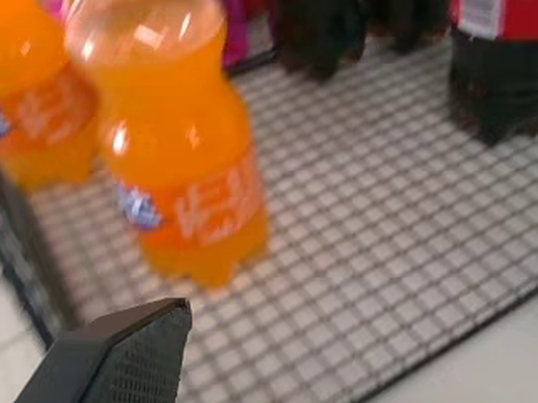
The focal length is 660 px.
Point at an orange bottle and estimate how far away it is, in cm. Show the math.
Location: (146, 24)
Edge pixels: (100, 111), (222, 73)
Span in pixels = sqrt((222 - 100)**2 + (111 - 73)**2) = 128 px
True span ~ 4.8 cm
Depth = focal length * true span / span in pixels = 660 * 4.8 / 128 = 24.8 cm
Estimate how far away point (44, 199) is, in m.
0.362
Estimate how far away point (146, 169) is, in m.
0.253
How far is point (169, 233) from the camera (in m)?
0.277
